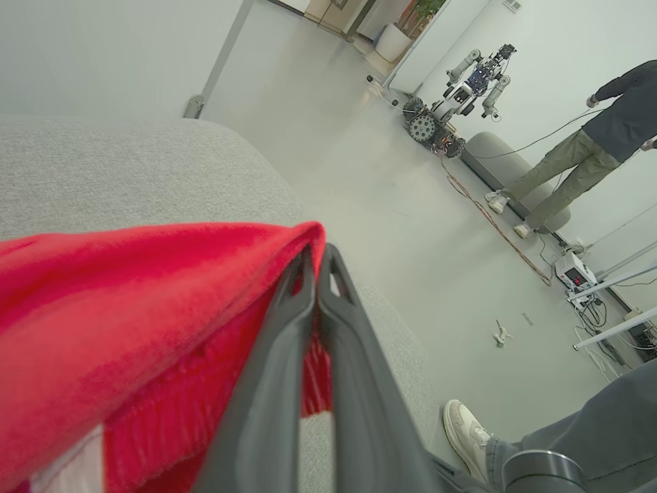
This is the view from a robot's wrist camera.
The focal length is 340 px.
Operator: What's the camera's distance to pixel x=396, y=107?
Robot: It's about 2.85 m away.
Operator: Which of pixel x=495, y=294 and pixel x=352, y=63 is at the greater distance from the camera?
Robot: It's pixel x=352, y=63.
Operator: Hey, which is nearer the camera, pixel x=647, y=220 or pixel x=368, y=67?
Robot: Pixel x=647, y=220, I think.
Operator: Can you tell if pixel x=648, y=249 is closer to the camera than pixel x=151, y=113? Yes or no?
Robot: No
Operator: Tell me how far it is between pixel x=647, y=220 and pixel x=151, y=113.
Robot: approx 3.50 m
